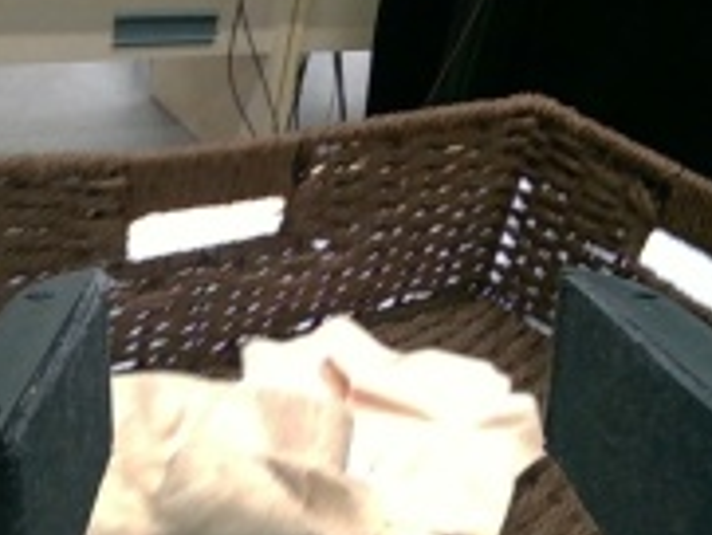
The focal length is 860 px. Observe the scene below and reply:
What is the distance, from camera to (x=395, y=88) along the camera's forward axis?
5.772ft

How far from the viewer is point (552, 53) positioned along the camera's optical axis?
1692 mm

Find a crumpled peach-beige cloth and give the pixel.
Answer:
(277,470)

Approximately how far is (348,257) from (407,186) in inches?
1.78

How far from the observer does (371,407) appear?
0.365 metres

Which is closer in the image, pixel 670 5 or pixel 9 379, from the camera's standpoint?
pixel 9 379

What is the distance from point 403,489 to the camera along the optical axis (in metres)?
0.344

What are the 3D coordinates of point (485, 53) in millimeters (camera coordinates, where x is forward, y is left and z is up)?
(1607, -230, 390)

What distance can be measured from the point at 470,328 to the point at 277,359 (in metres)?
0.124

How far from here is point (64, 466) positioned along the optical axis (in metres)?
0.080

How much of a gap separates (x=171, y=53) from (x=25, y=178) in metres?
1.440

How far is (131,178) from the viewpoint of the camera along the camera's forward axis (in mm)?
330

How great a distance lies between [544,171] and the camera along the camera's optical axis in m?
0.458

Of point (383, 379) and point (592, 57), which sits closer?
point (383, 379)

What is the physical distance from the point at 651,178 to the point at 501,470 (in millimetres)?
156

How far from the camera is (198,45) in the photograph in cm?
169.5

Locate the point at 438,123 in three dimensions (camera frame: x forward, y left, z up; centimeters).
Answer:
(42.0, -3.8, 6.9)

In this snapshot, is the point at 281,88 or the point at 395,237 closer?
the point at 395,237
